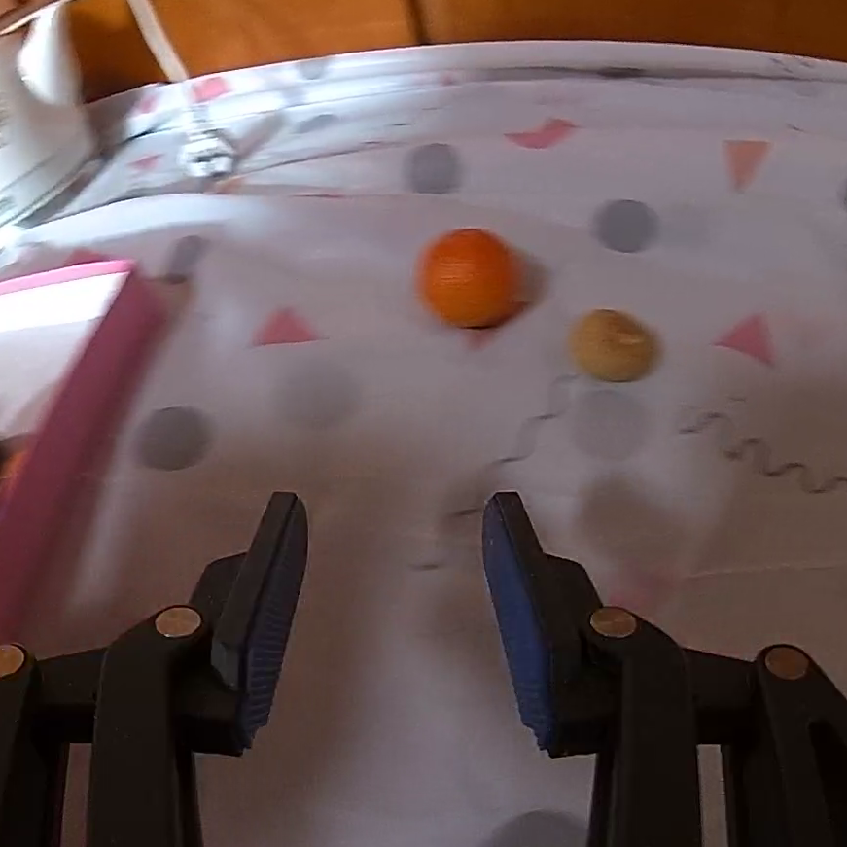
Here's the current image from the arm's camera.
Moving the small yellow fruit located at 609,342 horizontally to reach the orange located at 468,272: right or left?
left
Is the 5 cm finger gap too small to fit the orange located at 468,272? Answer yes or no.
no
